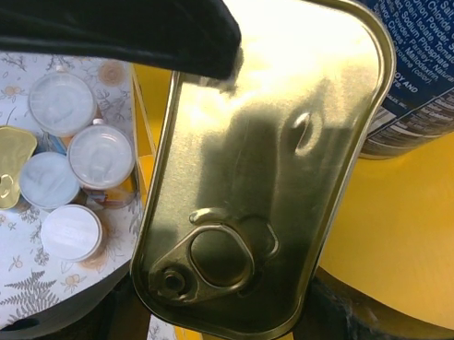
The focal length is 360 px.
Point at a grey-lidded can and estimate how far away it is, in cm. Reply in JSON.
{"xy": [452, 33], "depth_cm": 10.2}
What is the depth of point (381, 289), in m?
0.178
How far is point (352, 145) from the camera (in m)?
0.095
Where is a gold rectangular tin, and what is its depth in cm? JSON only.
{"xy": [261, 146], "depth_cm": 9.7}
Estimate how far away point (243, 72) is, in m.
0.093
